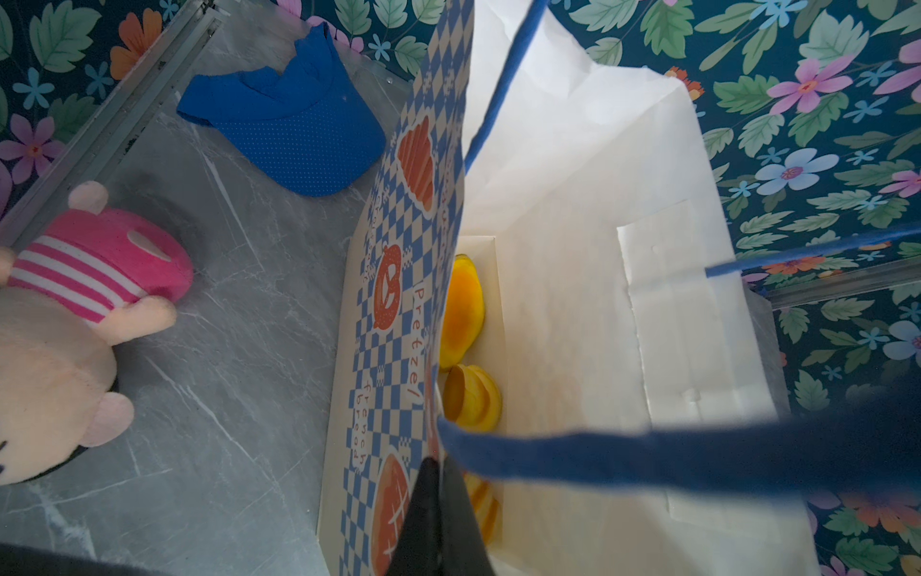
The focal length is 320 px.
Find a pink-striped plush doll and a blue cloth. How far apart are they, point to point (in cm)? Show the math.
Pink-striped plush doll: at (95, 259), depth ~ 22.3 cm
Blue cloth: at (299, 130), depth ~ 35.5 cm
Gap in the image plane ~ 16.7 cm
Depth gap = 35.5 - 22.3 = 13.2 cm
Distance = sqrt(gap in the image plane**2 + depth gap**2) = sqrt(16.7**2 + 13.2**2) = 21.3 cm
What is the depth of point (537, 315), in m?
0.26
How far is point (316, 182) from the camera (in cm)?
36.6
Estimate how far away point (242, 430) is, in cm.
28.6
